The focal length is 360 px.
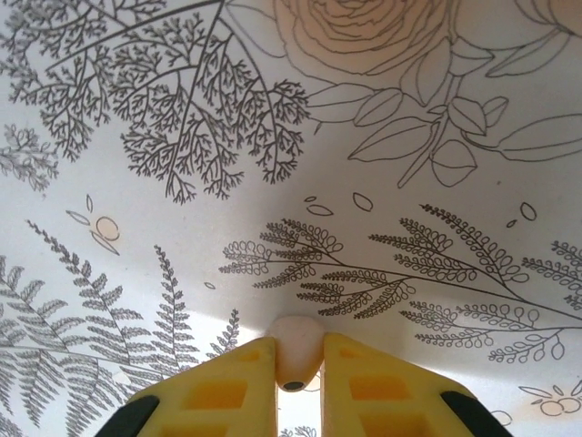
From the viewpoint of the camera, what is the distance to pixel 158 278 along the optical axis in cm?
10.4

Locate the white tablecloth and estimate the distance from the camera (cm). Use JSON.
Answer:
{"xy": [182, 228], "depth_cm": 9.6}

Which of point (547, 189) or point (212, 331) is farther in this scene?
point (212, 331)

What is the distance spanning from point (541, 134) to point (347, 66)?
4.1 cm

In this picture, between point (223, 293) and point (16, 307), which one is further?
point (16, 307)

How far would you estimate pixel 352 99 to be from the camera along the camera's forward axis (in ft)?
0.245

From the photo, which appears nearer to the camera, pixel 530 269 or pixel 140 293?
pixel 530 269

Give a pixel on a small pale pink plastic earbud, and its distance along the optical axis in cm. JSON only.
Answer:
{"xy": [296, 341], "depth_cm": 9.3}

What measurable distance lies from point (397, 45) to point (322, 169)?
2.9 cm

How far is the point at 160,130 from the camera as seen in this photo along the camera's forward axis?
0.285ft

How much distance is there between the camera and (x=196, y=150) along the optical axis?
3.41 inches

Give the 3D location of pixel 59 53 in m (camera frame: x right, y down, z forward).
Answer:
(-0.057, -0.040, 0.085)

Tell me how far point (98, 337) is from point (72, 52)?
0.088 meters

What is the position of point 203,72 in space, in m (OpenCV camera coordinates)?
(-0.020, -0.033, 0.080)

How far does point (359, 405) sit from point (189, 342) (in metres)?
0.067

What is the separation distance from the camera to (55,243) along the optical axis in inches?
4.25

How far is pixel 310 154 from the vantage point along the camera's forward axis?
0.081 m

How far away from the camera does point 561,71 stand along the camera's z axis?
2.56 inches

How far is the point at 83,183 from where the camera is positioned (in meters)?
0.098
